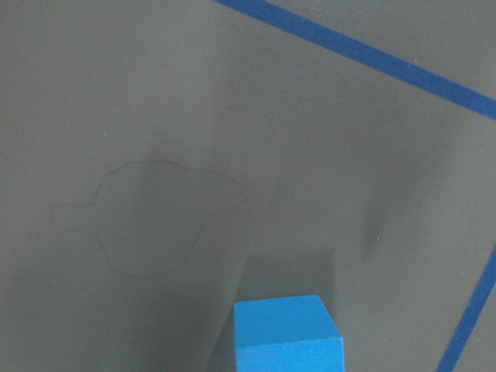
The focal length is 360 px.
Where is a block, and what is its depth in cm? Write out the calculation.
Pixel: (287, 338)
Opposite edges: (234, 333), (339, 333)
Apparent size = 339 - 234 = 105 px
True size ~ 4.9 cm
Depth = focal length * true size / apparent size = 360 * 4.9 / 105 = 16.8 cm
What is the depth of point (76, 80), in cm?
19.0
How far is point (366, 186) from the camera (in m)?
0.205
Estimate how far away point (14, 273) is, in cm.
20.1
